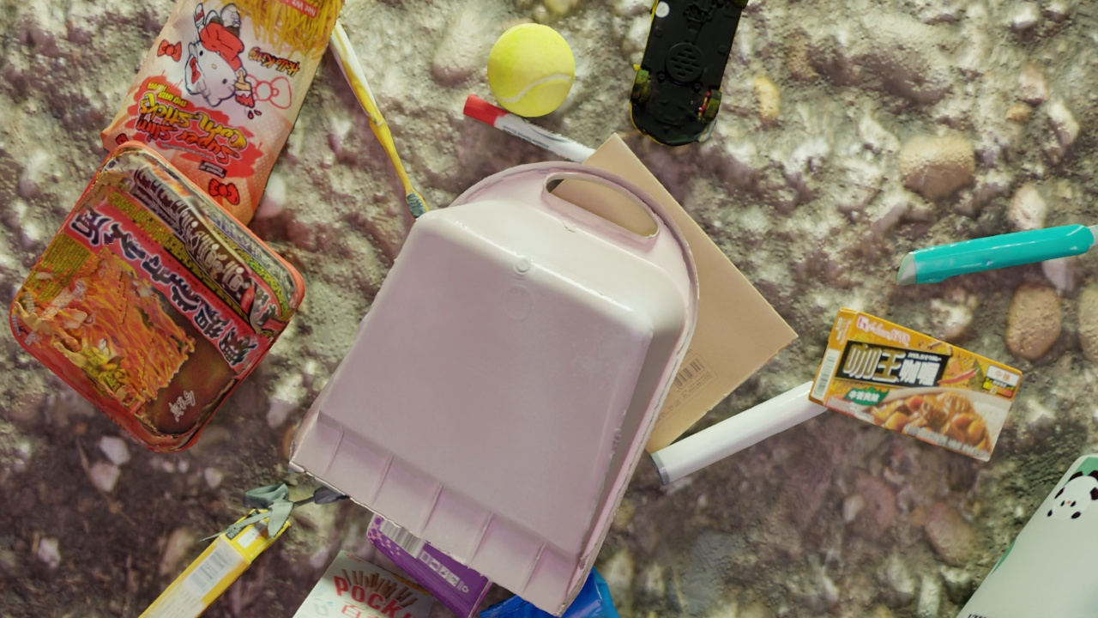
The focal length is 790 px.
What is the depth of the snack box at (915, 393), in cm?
59.4
